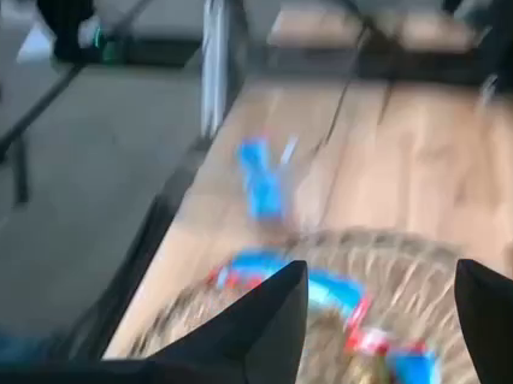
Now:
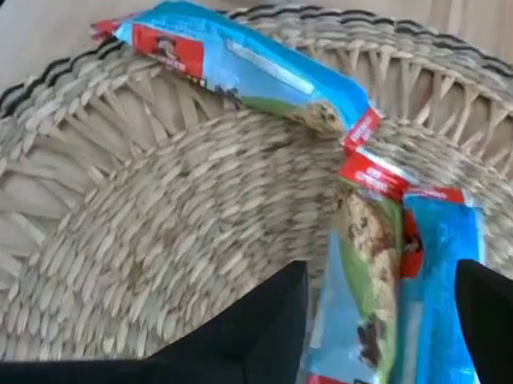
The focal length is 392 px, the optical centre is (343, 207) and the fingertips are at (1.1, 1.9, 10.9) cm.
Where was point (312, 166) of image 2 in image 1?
[330, 341]
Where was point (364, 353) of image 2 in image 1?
out of view
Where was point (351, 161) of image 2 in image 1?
[351, 338]
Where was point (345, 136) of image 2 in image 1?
[346, 321]
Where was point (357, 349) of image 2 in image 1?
out of view
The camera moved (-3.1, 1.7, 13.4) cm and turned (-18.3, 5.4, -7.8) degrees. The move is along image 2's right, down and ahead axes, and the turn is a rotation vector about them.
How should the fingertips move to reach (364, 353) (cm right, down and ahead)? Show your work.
In image 1: out of view, so can't triangulate
Depth ≈ 13.9 cm
Right of the camera = (x − centre x) × depth ÷ focal length = (364 − 343) × 13.9 ÷ 392 = 0.7 cm
Down from the camera = (y − centre y) × depth ÷ focal length = (353 − 207) × 13.9 ÷ 392 = 5.2 cm
From the fingertips = (right, down, depth) − fingertips = (0.7, 5.2, 13.9) − (1.1, 1.9, 10.9) = (-0.4, 3.3, 3.0) cm
Between the fingers? no
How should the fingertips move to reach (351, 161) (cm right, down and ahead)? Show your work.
In image 1: (351, 338)
Lens distortion: small
With the camera's turn undone = (351, 338) rotated by (18.3, -5.4, 7.8) degrees = (306, 206)
Parallax in x = 306 − 351 = -45 px
Pixels from centre = 306 − 343 = -37 px
Depth = (focal length × move right − pixels from centre × move ahead) ÷ parallax = (392 × (-3.1) − (-37) × 13.4) ÷ (-45) = (-1215.2 − (-495.8)) ÷ (-45) = -719.4 ÷ (-45) = 16.0 cm
Right of the camera = (x − centre x) × depth ÷ focal length = (351 − 343) × 16.0 ÷ 392 = 0.3 cm
Down from the camera = (y − centre y) × depth ÷ focal length = (161 − 207) × 16.0 ÷ 392 = -1.9 cm
From the fingertips = (right, down, depth) − fingertips = (0.3, -1.9, 16.0) − (1.1, 1.9, 10.9) = (-0.8, -3.8, 5.1) cm
Between the fingers? no
